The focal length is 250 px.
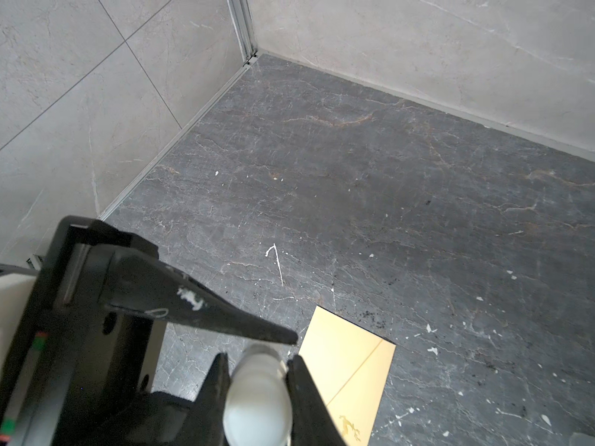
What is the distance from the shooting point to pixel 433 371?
0.338m

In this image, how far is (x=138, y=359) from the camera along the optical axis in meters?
0.114

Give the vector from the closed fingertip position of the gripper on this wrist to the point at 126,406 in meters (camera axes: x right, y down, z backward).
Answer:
(-0.065, 0.030, -0.013)

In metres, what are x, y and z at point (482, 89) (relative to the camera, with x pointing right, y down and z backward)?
(0.301, -0.208, -0.470)

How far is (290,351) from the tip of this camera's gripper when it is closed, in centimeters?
29.3

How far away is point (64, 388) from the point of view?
0.232 feet

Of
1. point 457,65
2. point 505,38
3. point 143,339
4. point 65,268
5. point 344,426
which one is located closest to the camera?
point 65,268

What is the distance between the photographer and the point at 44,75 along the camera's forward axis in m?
0.374

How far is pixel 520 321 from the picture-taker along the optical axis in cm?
35.5

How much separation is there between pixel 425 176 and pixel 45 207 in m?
0.745

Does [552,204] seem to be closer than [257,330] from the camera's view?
No

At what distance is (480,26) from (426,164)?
18.9 cm

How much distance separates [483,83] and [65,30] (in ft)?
2.319

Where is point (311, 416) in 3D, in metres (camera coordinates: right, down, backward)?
(0.003, 0.047, -0.066)

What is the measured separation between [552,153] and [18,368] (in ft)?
2.027

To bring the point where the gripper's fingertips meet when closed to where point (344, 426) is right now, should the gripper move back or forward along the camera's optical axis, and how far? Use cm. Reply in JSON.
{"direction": "forward", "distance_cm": 22.6}

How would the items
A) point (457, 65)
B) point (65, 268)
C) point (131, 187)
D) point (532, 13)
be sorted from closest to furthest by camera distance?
point (65, 268), point (532, 13), point (457, 65), point (131, 187)

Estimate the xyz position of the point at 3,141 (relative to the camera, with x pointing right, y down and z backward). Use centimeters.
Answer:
(-51.4, -13.5, -36.5)

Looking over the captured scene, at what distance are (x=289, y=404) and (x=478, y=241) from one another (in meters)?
0.411

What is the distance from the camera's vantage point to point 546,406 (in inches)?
12.56

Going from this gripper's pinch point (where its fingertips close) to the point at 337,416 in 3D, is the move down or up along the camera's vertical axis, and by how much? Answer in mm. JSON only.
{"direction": "down", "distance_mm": 177}

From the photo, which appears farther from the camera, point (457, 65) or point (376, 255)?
point (457, 65)

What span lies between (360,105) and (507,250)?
337mm

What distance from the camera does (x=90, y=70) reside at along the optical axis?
1.392 ft

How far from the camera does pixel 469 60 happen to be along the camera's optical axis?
449 mm

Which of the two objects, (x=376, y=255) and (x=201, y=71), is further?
(x=201, y=71)

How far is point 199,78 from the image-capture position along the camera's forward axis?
620 millimetres
